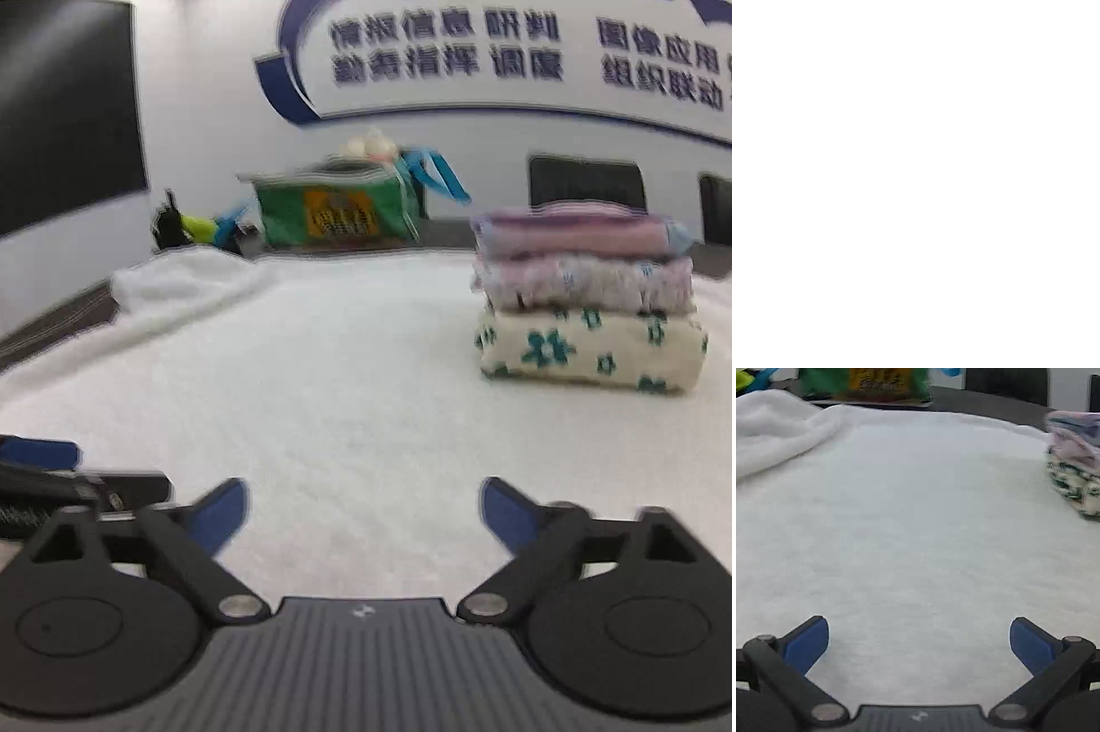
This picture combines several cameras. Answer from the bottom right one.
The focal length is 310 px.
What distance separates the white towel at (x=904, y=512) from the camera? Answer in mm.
270
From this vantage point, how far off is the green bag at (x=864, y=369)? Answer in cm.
54.5
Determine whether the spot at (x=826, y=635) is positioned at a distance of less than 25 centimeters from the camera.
yes
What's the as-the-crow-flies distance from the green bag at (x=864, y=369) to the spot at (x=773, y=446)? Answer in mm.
343
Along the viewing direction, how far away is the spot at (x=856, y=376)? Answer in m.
0.552
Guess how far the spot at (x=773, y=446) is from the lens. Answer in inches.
12.3
